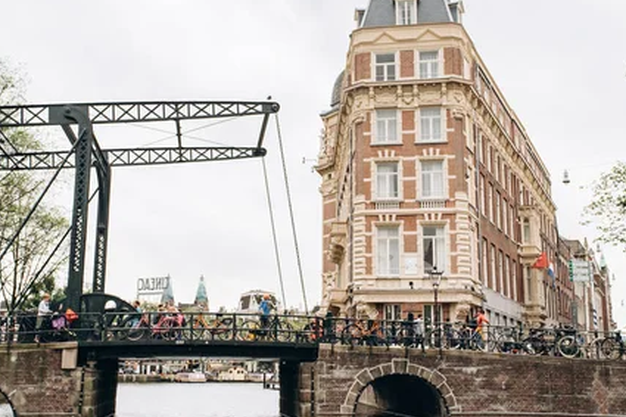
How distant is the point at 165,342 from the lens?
2505 cm

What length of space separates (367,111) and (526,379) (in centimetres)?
1483

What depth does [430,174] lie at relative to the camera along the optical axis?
35.0 meters

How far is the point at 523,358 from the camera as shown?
26121 mm

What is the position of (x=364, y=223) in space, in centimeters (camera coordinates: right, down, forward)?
(231, 65, 3455)

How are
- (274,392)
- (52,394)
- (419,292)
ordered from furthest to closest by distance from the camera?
1. (274,392)
2. (419,292)
3. (52,394)

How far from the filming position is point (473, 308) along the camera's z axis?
1344 inches

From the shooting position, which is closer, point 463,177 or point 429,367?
point 429,367

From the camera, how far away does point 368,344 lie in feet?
86.6

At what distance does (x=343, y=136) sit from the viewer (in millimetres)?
44011

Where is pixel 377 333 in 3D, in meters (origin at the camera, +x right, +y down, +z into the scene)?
(2.30, 4.44, 27.57)

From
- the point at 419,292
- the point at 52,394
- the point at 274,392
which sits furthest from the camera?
the point at 274,392

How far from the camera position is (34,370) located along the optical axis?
23997mm

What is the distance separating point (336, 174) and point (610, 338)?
2839 cm

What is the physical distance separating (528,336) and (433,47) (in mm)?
14250

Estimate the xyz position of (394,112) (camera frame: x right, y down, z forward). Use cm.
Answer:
(378, -447, 3581)

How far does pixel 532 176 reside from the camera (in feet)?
182

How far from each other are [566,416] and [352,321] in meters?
7.68

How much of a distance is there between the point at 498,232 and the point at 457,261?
358 inches

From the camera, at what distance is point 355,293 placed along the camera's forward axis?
1336 inches

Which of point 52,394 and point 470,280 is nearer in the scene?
point 52,394

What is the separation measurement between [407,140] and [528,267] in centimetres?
1741

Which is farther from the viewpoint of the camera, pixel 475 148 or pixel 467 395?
pixel 475 148
